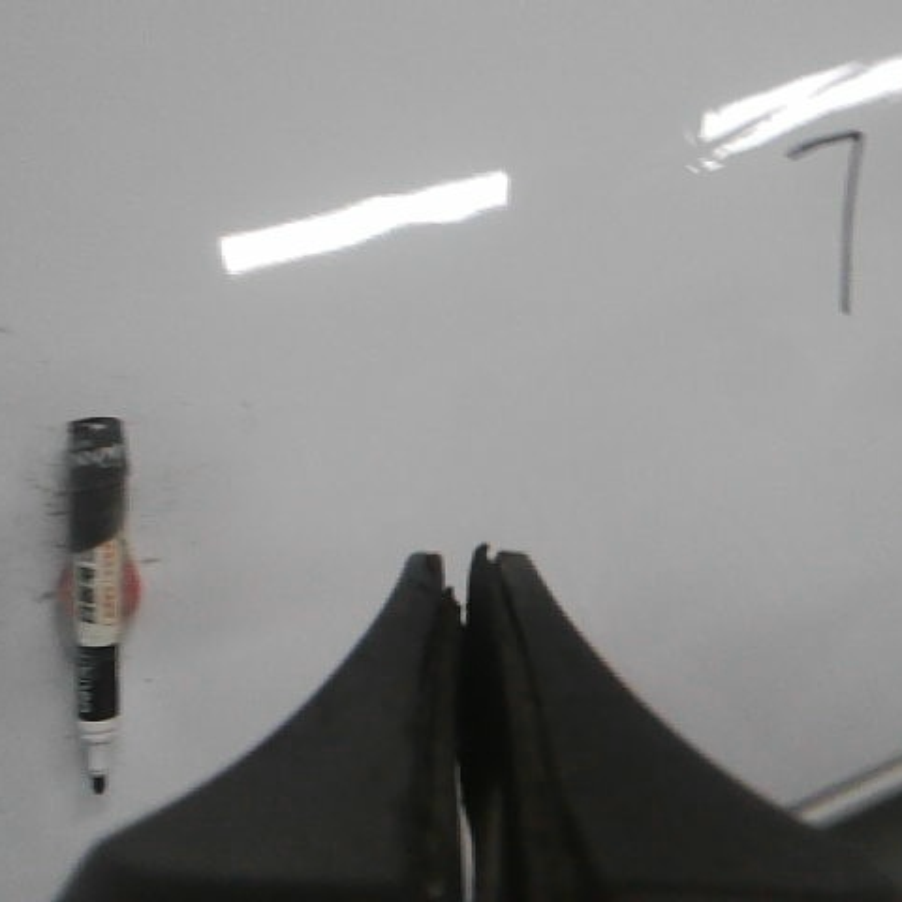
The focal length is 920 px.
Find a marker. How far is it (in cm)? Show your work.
Position in the image: (98, 459)
Edge pixels: (98, 417), (103, 790)
Apparent span = √((103 - 98)² + (790 - 417)²) = 373 px
Real span ≈ 14.4 cm
Distance = focal length × real span / apparent span = 920 × 14.4 / 373 = 35.5 cm
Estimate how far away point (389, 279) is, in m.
0.380
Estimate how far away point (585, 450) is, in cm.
41.5
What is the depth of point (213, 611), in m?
0.375
